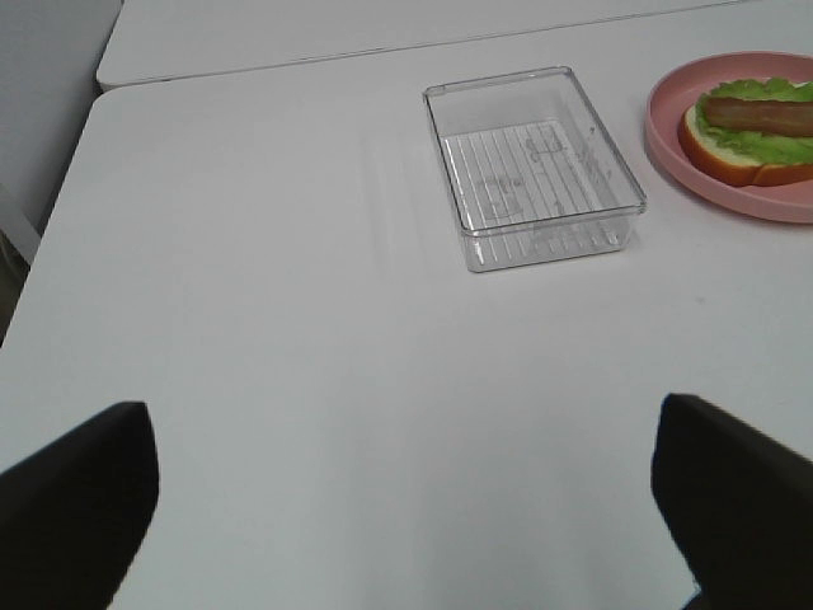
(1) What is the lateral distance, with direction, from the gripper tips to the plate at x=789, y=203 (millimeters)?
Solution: right by 286
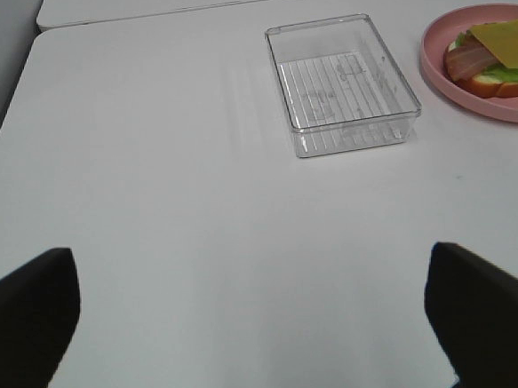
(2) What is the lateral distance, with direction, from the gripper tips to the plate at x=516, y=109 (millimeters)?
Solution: right by 283
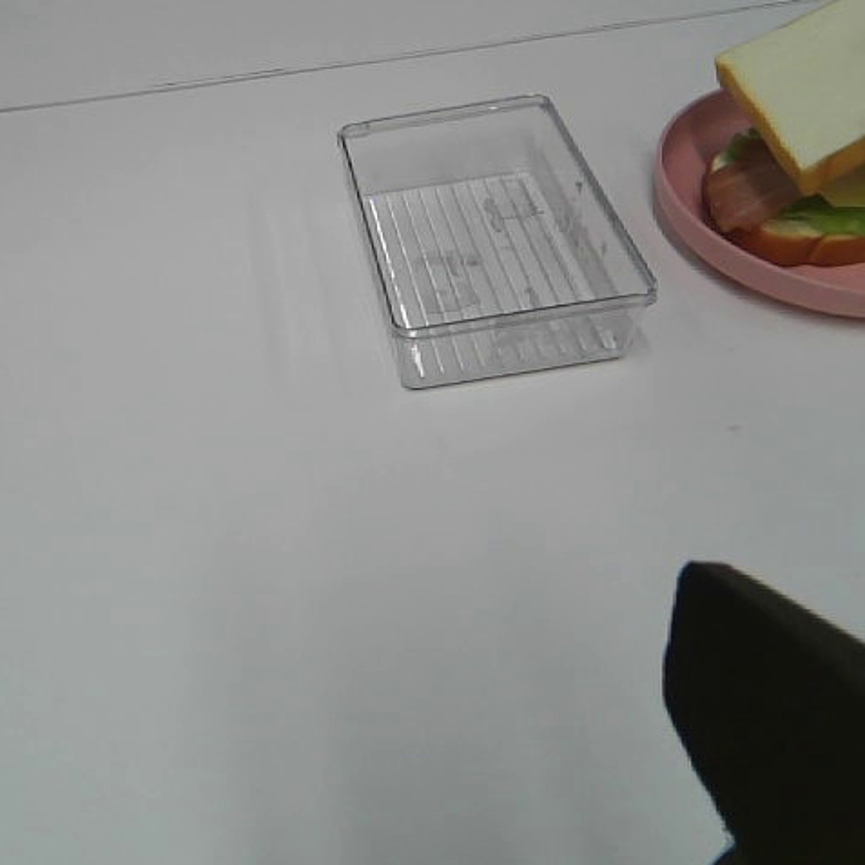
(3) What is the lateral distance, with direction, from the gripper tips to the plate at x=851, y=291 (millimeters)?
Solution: right by 282
